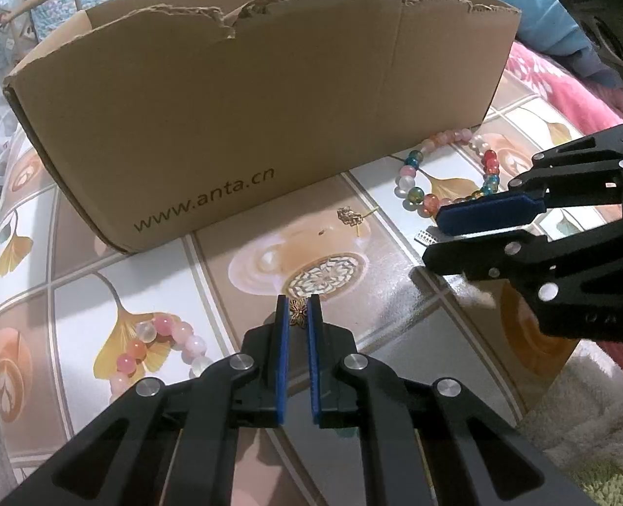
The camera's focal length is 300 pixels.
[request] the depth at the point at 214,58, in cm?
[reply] The camera is 8.4 cm from the point at 214,58.
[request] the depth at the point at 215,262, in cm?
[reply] The camera is 14.7 cm from the point at 215,262.
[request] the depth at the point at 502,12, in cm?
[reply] The camera is 12.0 cm from the point at 502,12.
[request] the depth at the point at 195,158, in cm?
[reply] The camera is 11.8 cm from the point at 195,158.
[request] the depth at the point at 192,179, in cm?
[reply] The camera is 12.6 cm from the point at 192,179.
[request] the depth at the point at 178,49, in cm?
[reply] The camera is 7.5 cm from the point at 178,49.
